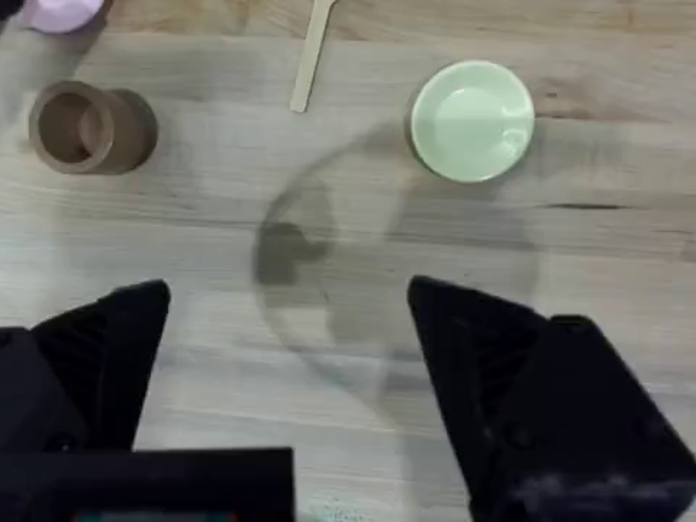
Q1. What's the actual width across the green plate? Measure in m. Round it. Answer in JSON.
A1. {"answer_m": 0.08}

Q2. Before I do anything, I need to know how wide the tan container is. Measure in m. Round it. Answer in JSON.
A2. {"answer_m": 0.05}

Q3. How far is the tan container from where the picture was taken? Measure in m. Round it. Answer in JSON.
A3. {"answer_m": 0.38}

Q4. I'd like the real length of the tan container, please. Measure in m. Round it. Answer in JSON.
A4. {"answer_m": 0.08}

